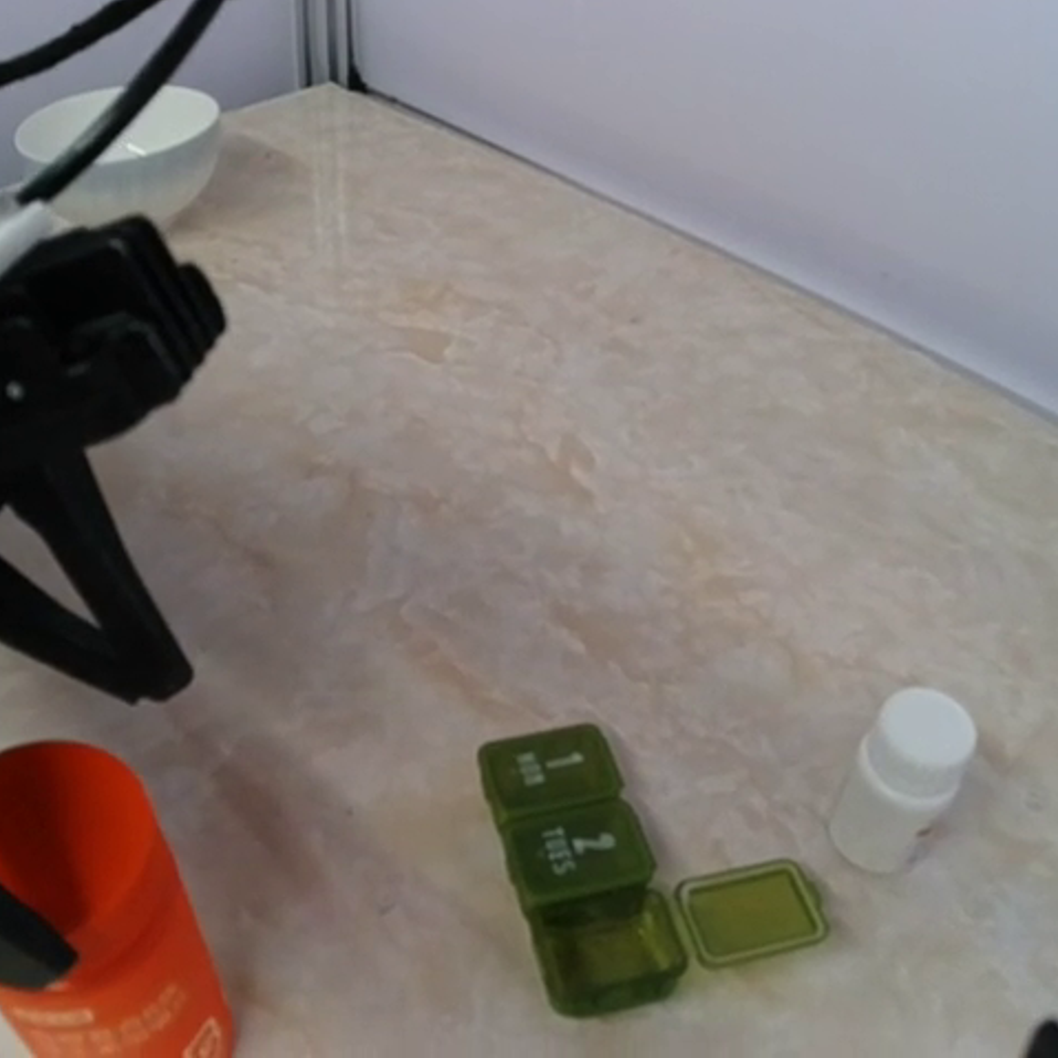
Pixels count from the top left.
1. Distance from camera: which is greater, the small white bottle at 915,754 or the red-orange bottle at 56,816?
As for the small white bottle at 915,754 and the red-orange bottle at 56,816, the farther away is the small white bottle.
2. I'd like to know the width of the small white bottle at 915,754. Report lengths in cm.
The estimated width of the small white bottle at 915,754 is 3.1 cm.
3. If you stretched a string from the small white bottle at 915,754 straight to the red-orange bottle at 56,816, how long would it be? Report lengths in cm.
The distance of the small white bottle at 915,754 from the red-orange bottle at 56,816 is about 22.6 cm.
